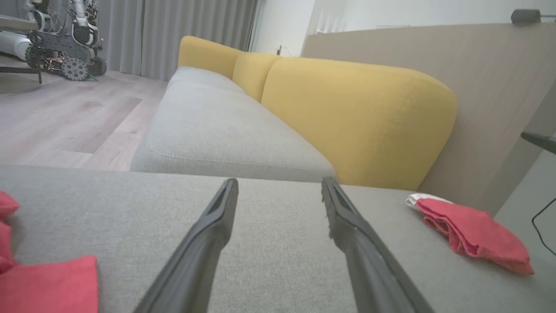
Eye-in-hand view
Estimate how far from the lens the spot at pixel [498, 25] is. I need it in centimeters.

about 60 centimeters

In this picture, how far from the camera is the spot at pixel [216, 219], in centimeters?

about 8 centimeters

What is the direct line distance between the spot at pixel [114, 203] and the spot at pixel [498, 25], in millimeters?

about 1037 millimeters

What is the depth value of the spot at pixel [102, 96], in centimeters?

about 172 centimeters

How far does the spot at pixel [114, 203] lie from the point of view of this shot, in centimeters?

about 24 centimeters

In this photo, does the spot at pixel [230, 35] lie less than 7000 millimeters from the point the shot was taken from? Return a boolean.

true

